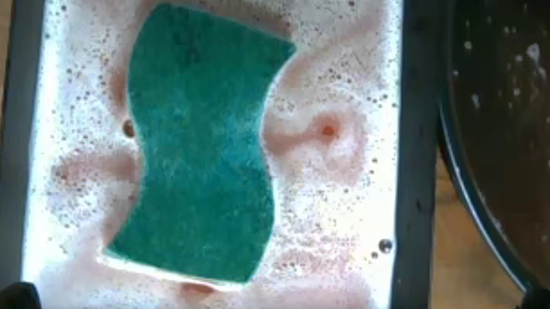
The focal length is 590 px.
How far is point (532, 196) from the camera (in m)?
0.319
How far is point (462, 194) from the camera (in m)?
0.304
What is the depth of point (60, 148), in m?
0.266
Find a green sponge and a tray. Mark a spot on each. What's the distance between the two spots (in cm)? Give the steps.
Green sponge: pixel (205, 142), depth: about 26.8 cm
Tray: pixel (351, 218), depth: about 29.1 cm
Difference across the image: about 8.0 cm
Depth difference = 29.1 - 26.8 = 2.3 cm
Total distance = sqrt(difference across the image^2 + depth difference^2) = sqrt(8.0^2 + 2.3^2) = 8.3 cm
